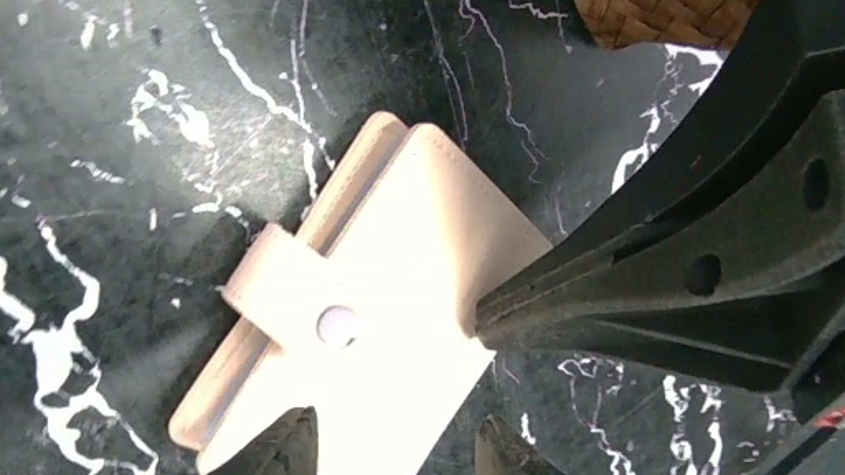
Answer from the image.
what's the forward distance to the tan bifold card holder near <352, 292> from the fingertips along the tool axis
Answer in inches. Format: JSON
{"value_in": 1}
